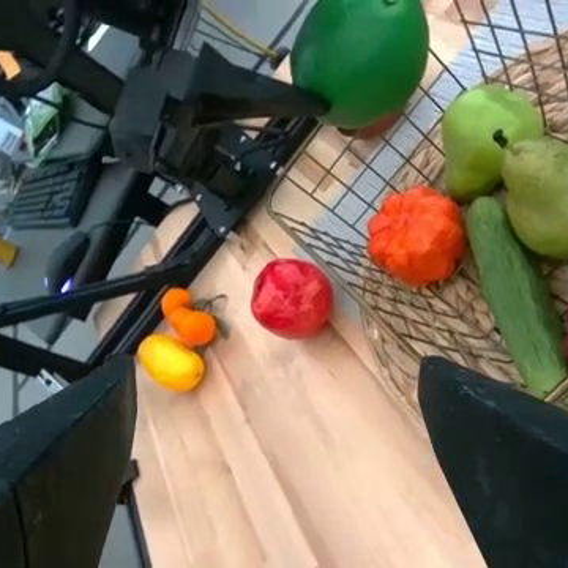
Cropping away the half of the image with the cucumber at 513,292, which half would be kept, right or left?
Left

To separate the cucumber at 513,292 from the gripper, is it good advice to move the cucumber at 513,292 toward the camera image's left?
No

